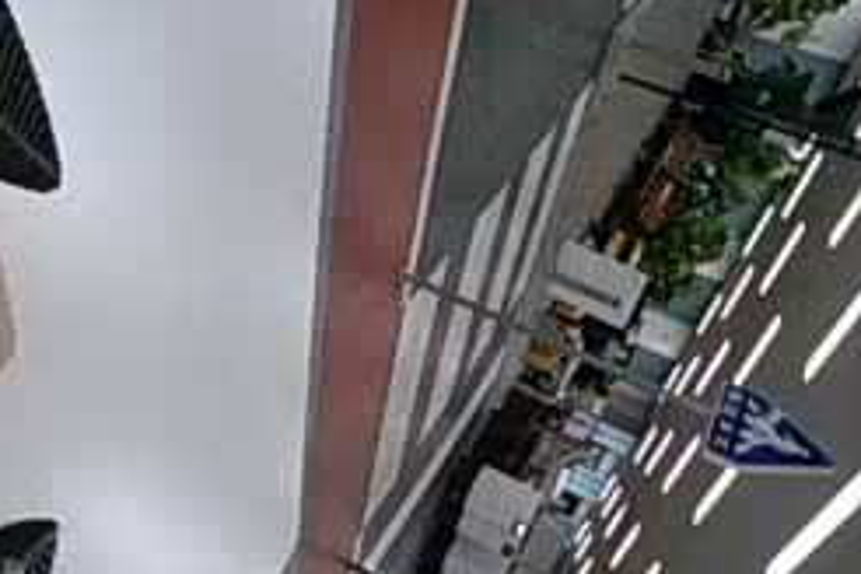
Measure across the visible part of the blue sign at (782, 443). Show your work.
Real size ≈ 49.0 cm
Edges: (714, 415), (830, 464)
Apparent size = √((830 − 714)² + (464 − 415)²) = 126 px
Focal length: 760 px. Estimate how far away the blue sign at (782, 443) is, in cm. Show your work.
Depth = focal length × real size ÷ apparent size = 760 × 49.0 ÷ 126 = 295.6 cm
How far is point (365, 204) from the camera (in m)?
2.94
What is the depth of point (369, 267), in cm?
326.0
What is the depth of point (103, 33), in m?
0.32
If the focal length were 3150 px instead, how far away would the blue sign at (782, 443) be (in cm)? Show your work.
Depth = focal length × real size ÷ apparent size = 3150 × 49.0 ÷ 126 = 1225.0 cm
